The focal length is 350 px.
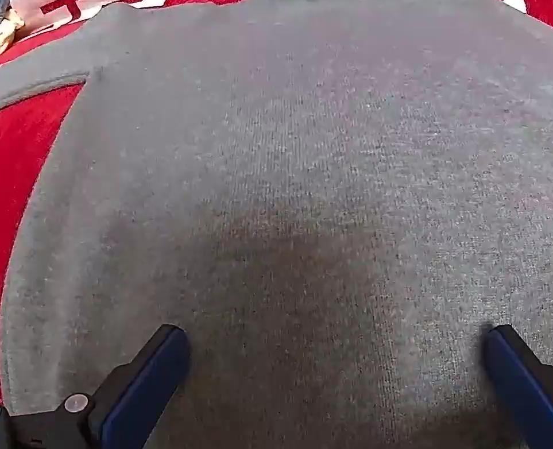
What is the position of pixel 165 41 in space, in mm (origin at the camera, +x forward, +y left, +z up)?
(259, 99, 151)

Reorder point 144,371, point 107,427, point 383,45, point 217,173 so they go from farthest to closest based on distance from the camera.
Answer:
point 383,45
point 217,173
point 144,371
point 107,427

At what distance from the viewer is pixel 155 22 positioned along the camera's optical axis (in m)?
0.29

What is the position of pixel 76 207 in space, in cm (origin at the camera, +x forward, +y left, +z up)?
(16.1, 10.4, 0.9)

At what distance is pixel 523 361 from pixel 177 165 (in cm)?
16.3

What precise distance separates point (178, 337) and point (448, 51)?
23.2 centimetres

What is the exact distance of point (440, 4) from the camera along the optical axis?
29.1cm

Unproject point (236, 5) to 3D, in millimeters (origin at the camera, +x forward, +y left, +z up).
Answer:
(353, 55, 252)

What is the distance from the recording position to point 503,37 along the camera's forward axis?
0.22 metres

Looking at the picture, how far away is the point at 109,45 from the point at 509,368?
1.147 ft

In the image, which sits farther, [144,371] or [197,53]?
[197,53]

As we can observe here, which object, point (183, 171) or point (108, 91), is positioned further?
point (108, 91)

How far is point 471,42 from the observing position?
20.7cm

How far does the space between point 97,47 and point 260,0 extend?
0.638ft

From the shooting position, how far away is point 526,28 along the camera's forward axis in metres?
0.25

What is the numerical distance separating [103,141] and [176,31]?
14.8cm

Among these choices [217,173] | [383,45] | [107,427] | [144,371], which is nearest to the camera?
[107,427]

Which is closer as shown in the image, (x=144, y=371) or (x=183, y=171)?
(x=144, y=371)

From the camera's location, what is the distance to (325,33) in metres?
0.23

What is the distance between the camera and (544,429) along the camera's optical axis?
0.06 metres

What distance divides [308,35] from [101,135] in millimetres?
159

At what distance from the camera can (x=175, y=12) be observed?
30.1cm

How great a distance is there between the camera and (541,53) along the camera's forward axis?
0.659 feet
